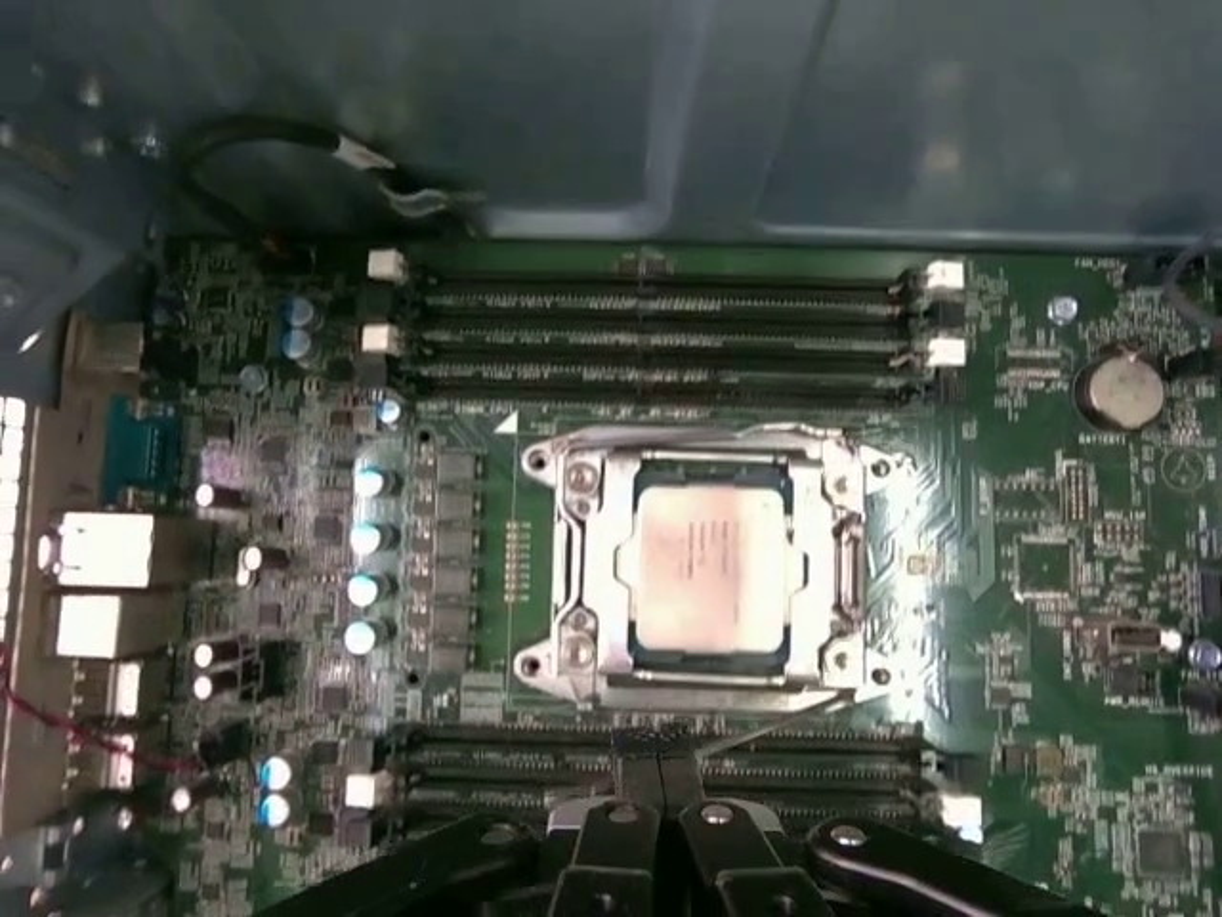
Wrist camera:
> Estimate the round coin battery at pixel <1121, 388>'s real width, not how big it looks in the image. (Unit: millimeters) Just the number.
23
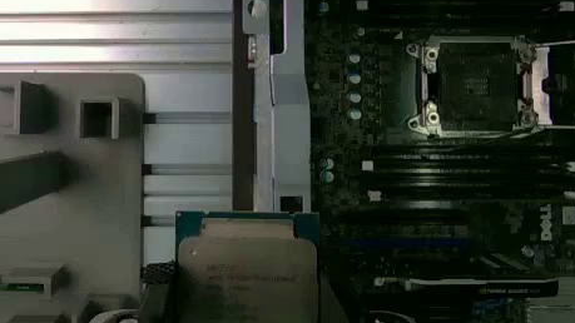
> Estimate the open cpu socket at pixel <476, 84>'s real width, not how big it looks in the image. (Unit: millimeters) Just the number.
94
